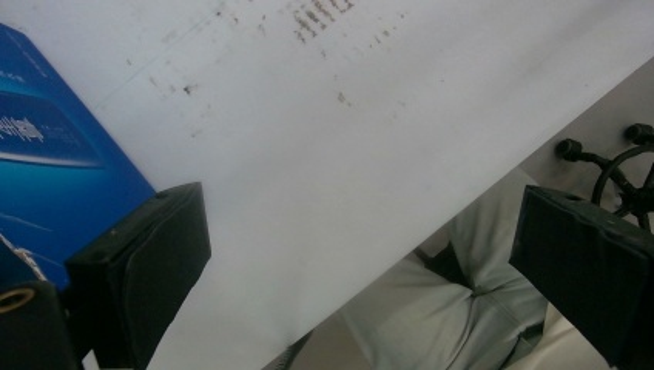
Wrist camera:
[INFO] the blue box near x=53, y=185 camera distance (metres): 0.202
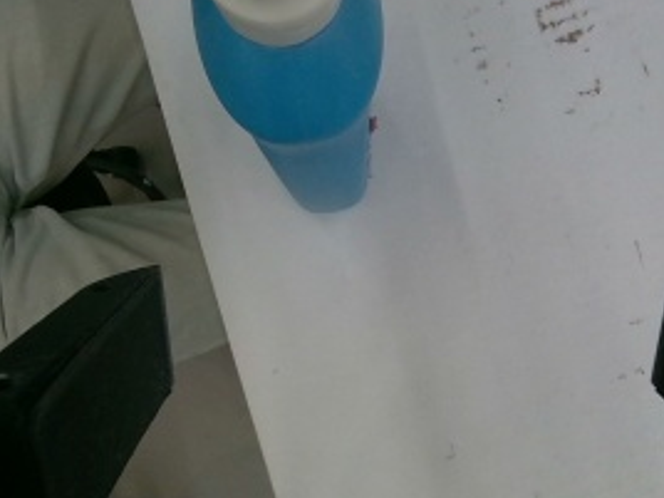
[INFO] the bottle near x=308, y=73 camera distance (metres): 0.140
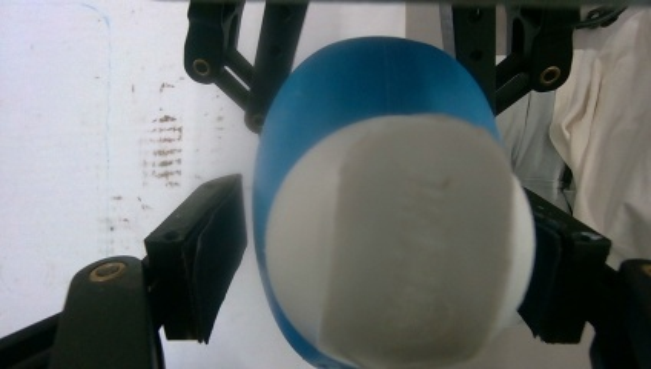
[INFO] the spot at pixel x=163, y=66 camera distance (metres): 0.340
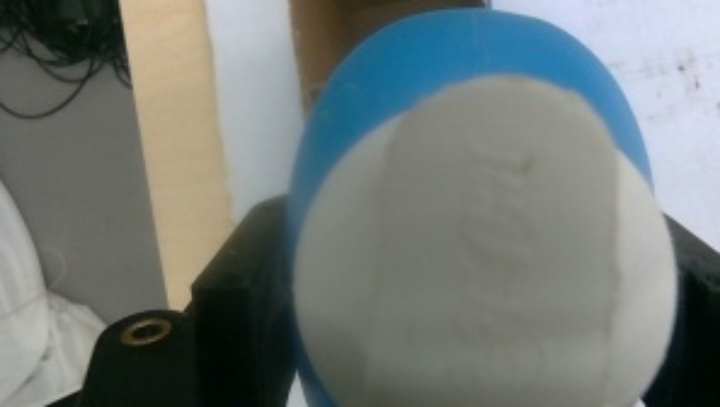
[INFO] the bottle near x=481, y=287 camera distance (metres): 0.061
